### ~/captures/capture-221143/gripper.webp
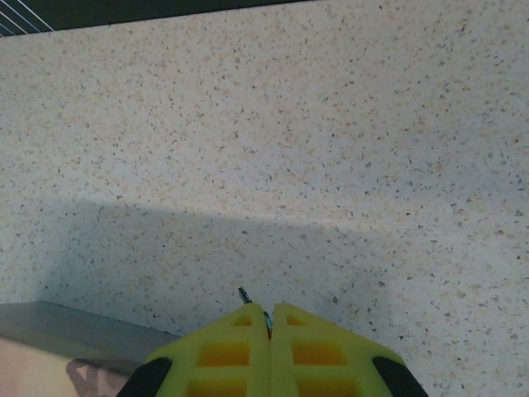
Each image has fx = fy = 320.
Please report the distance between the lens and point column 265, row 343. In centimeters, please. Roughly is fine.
7 centimeters
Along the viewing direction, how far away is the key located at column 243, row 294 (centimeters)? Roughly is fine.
20 centimeters
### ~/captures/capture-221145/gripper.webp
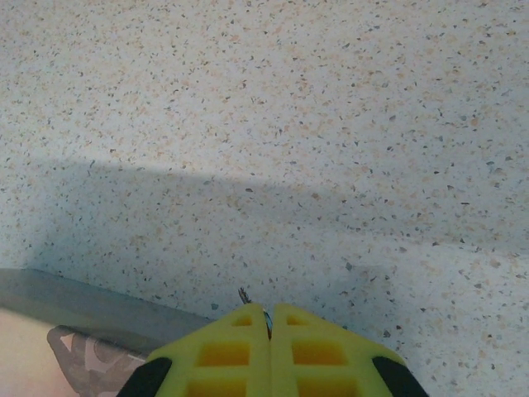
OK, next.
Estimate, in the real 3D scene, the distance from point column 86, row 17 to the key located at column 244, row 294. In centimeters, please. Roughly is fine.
27 centimeters
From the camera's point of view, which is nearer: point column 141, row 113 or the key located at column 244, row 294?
the key located at column 244, row 294
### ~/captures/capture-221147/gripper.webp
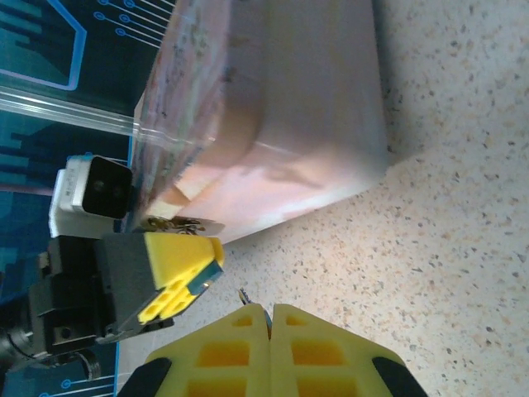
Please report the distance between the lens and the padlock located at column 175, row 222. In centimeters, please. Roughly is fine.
20 centimeters
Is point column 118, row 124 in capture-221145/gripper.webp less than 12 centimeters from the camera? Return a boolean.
false
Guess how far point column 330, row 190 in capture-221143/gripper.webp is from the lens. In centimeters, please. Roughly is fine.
21 centimeters
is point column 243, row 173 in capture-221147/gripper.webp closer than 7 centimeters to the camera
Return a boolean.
false
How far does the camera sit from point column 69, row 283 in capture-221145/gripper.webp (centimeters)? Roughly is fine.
20 centimeters
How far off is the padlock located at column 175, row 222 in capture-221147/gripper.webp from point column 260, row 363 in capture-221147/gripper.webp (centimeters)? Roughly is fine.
15 centimeters
